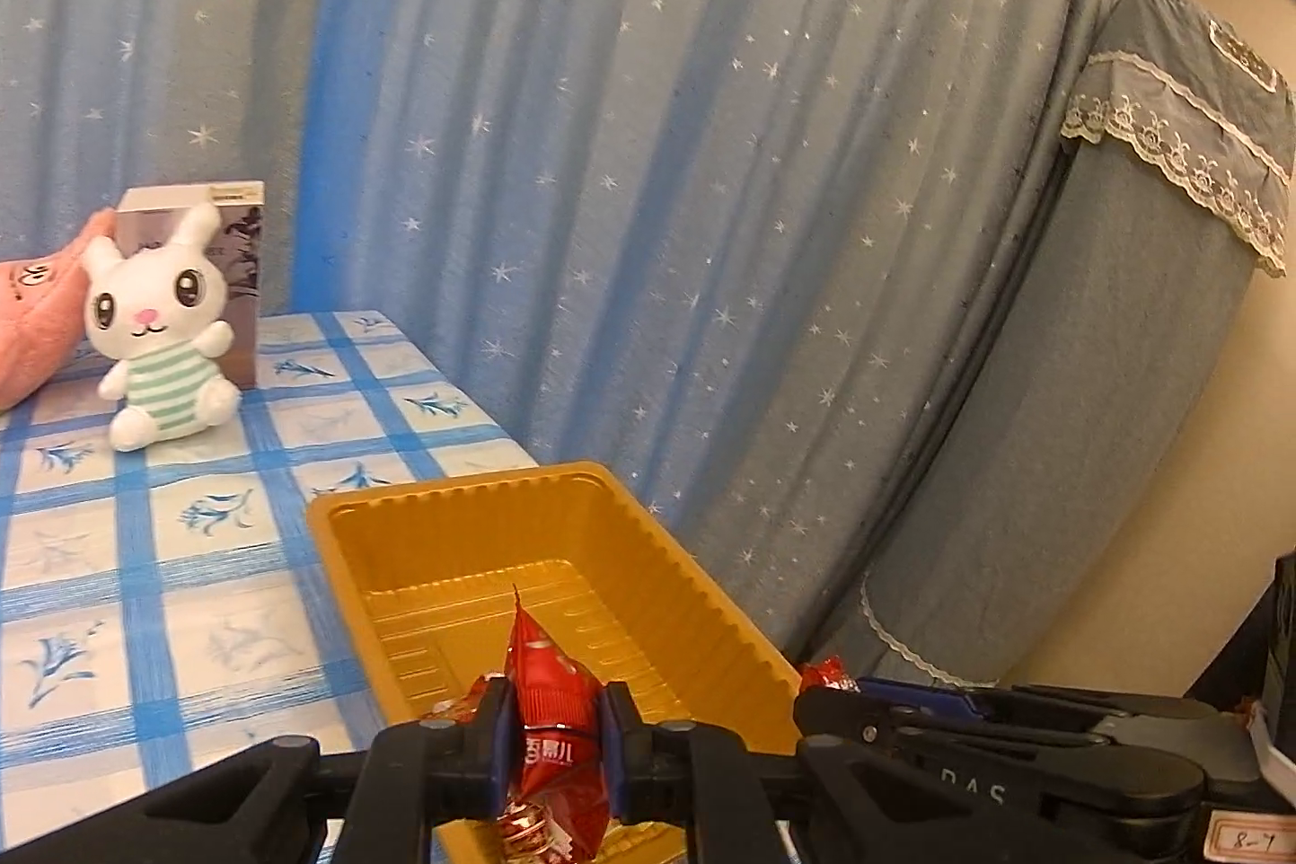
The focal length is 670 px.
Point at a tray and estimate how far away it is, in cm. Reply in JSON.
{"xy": [427, 566], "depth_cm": 43.8}
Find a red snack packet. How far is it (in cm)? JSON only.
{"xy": [831, 675], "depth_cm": 22.8}
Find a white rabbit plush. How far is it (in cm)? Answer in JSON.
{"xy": [153, 306], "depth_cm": 42.8}
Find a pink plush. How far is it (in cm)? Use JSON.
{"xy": [13, 322], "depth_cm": 41.9}
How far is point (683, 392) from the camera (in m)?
1.066
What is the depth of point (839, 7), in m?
0.681
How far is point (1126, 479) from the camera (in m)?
0.824
